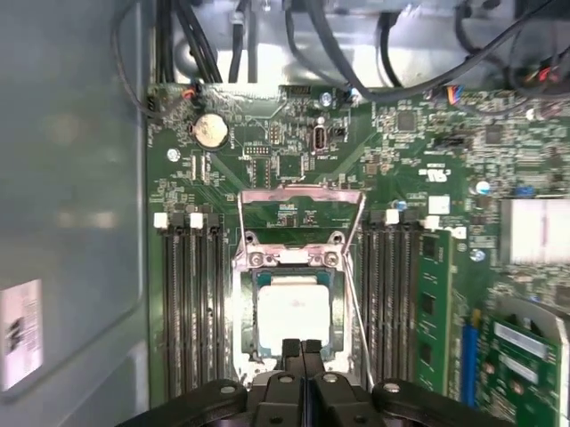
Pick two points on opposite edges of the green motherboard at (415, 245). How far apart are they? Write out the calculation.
Actual size ≈ 26.2 cm
Edges: (148, 245), (563, 245)
Size in pixels = 563 - 148 = 415 px
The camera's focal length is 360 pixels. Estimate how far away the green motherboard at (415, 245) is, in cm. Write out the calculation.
Depth = focal length × actual size / size in pixels = 360 × 26.2 / 415 = 22.7 cm
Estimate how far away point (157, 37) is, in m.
0.228
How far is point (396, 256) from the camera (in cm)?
22.3
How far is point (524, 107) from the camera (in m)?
0.227
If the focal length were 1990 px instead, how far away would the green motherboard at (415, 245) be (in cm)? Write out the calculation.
Depth = focal length × actual size / size in pixels = 1990 × 26.2 / 415 = 125.6 cm
